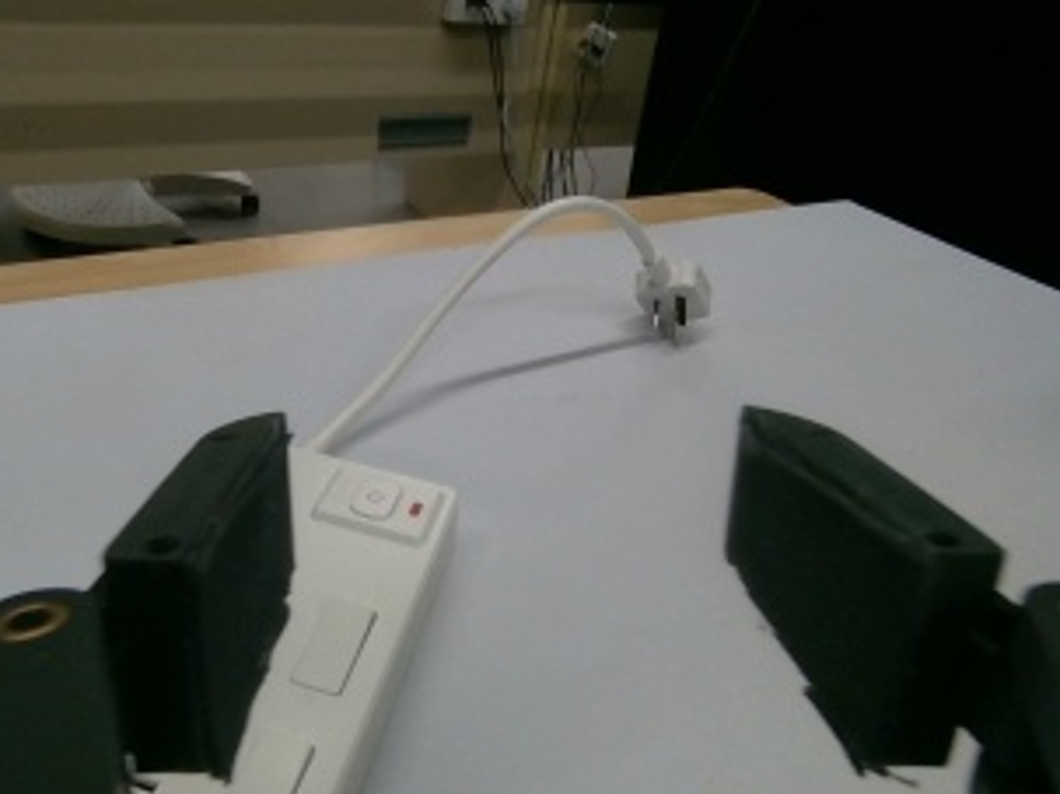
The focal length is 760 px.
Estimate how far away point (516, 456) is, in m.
0.32
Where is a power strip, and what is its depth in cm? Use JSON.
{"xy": [376, 515], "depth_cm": 24.6}
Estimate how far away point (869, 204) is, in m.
1.19
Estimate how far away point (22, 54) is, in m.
1.17
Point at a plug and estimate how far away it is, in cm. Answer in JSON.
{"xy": [673, 288], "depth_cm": 40.0}
